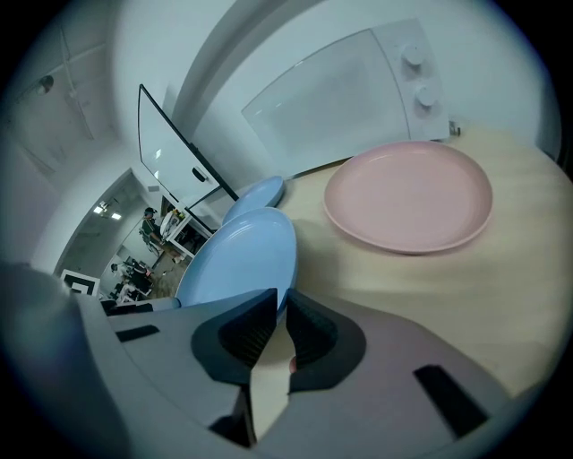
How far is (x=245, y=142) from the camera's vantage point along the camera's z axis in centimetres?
84.9

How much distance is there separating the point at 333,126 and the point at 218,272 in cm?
37.3

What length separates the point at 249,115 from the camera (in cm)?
30.5

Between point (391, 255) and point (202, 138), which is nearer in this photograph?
point (391, 255)

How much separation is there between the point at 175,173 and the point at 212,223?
5.500ft

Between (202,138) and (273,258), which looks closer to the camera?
(273,258)

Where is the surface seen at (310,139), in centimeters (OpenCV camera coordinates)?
(6.9, -21.6, 30.4)

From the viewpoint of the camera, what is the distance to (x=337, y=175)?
24.9 cm

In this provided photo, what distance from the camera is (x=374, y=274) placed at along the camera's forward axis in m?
0.134

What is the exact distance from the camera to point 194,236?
287.3 cm

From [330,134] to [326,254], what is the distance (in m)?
0.274

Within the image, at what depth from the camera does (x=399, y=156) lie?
8.41 inches

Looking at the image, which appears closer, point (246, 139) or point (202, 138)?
point (246, 139)

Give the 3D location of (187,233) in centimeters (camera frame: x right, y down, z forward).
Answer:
(-216.7, 19.1, 270.5)

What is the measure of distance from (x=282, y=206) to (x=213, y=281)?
0.238 m

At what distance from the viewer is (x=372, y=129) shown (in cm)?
22.2

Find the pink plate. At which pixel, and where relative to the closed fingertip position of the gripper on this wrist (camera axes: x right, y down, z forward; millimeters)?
[407,196], offset (200, -97, 56)

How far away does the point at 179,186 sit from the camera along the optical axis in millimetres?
1151
